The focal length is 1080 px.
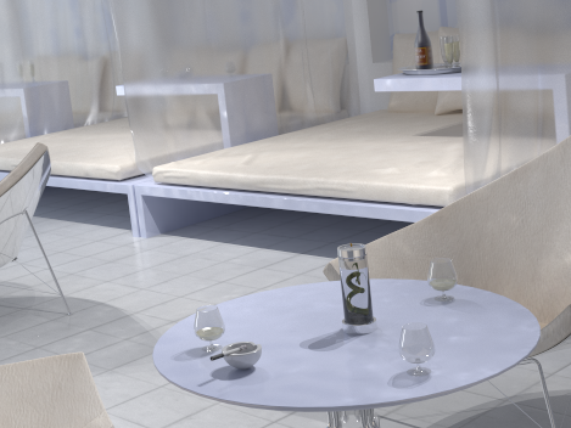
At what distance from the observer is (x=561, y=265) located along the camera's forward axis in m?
3.25

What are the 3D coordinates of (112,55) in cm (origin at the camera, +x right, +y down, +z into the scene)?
(-136, -126, 840)

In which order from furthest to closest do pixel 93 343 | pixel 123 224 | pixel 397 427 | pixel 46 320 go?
pixel 123 224
pixel 46 320
pixel 93 343
pixel 397 427

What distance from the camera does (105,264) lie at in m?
5.43

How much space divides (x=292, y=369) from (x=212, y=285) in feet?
8.80

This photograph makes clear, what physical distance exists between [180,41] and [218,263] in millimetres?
1491

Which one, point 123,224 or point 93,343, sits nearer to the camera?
point 93,343

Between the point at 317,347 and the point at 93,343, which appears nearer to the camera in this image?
the point at 317,347

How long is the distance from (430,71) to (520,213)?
86.9 inches

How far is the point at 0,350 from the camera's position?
13.8 feet

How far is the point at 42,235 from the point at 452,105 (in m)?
2.54

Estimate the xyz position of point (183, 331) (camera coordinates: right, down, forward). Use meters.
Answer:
(-0.24, 0.27, 2.51)

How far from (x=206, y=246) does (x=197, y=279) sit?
63 cm

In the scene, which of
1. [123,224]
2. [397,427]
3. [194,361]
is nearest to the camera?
[194,361]

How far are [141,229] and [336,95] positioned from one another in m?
1.82

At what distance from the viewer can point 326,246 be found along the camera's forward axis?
5.37 meters

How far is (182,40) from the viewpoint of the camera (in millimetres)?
6073

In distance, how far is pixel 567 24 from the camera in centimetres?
472

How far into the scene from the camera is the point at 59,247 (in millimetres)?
5921

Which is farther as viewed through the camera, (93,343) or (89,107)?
(89,107)

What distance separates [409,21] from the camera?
23.4ft

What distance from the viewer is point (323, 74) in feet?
22.8

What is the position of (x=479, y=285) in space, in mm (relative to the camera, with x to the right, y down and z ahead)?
(581, 213, 3391)
